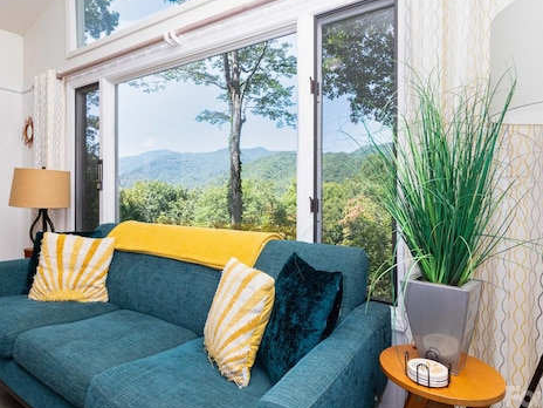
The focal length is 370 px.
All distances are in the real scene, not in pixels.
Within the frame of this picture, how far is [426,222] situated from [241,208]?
4.67 ft

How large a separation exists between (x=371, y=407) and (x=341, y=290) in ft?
1.66

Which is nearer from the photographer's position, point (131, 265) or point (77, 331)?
point (77, 331)

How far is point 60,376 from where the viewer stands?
4.57 ft

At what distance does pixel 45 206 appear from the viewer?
2.91 meters

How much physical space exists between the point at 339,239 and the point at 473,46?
1040 millimetres

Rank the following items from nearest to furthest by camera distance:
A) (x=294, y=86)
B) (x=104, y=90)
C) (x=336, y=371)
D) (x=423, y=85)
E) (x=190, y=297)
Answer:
1. (x=336, y=371)
2. (x=423, y=85)
3. (x=190, y=297)
4. (x=294, y=86)
5. (x=104, y=90)

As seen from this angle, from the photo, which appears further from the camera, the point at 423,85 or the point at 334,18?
the point at 334,18

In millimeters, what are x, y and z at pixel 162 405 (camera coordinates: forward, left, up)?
(1123, 338, -618)

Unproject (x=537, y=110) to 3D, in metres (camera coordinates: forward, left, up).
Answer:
(1.27, -0.87, 0.31)

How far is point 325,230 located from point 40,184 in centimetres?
235

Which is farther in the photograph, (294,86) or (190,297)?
(294,86)

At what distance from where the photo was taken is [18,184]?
9.42 ft

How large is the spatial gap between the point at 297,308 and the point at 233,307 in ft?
0.83

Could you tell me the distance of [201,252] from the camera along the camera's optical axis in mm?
1908

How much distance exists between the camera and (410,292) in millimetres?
1190

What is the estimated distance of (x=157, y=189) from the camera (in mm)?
2903

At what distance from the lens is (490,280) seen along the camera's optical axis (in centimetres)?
144

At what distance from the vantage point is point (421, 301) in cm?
116

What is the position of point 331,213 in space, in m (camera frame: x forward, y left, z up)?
(2.03, -0.32, -0.05)

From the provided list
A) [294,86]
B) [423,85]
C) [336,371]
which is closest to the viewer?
[336,371]

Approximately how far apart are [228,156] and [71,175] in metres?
1.86

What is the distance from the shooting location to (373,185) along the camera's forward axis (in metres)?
1.86
